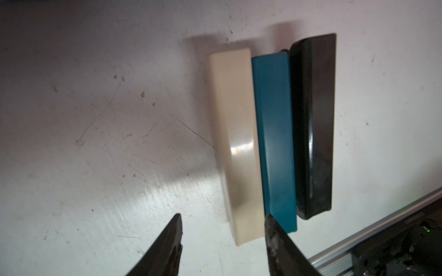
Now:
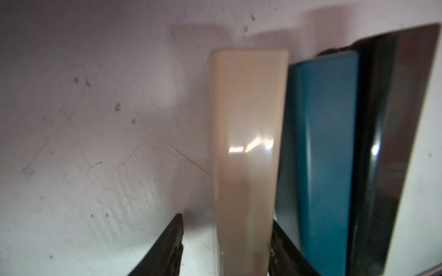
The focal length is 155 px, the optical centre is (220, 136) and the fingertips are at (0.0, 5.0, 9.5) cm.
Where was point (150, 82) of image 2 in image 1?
[164, 77]
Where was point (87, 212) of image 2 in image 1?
[120, 173]
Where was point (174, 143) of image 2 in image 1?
[182, 119]
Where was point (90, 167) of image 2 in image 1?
[123, 138]
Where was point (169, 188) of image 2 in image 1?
[179, 153]
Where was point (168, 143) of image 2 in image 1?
[177, 119]
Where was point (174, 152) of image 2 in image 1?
[182, 126]
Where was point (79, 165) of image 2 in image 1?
[115, 137]
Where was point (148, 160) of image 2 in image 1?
[164, 132]
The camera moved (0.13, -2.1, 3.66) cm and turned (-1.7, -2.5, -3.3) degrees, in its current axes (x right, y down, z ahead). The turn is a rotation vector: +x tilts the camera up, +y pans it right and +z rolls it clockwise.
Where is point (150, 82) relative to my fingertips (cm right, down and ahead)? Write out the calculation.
Same point in image 1: (164, 77)
Lens distortion: small
Corrected for the turn = (164, 77) rotated by (1.7, 2.5, 3.3) degrees = (174, 70)
Shift in x = 174 − 150 = 24 px
Pixels from centre = 174 − 220 = -46 px
Depth = (focal length × move right − pixels from centre × move ahead) ÷ shift = (155 × 0.13 − (-46) × 3.66) ÷ 24 = (20.15 − (-168.36)) ÷ 24 = 188.51 ÷ 24 = 7.9 cm
Right of the camera ≈ -3.6 cm
Down from the camera ≈ -2.5 cm
From the fingertips = (right, down, depth) − fingertips = (-3.6, -2.5, 7.9) − (0.0, 5.0, 9.5) = (-3.6, -7.5, -1.6) cm
Between the fingers? no
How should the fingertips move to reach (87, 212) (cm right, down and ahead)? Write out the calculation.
Same point in image 1: (120, 173)
Lens distortion: small
Corrected for the turn = (120, 173) rotated by (1.7, 2.5, 3.3) degrees = (128, 162)
Shift in y = 162 − 212 = -50 px
Pixels from centre = 162 − 136 = 26 px
Depth = (focal length × move down − pixels from centre × move ahead) ÷ shift = (155 × (-2.1) − 26 × 3.66) ÷ (-50) = (-325.5 − 95.16) ÷ (-50) = -420.66 ÷ (-50) = 8.4 cm
Right of the camera ≈ -7.3 cm
Down from the camera ≈ 3.9 cm
From the fingertips = (right, down, depth) − fingertips = (-7.3, 3.9, 8.4) − (0.0, 5.0, 9.5) = (-7.3, -1.1, -1.1) cm
Between the fingers? no
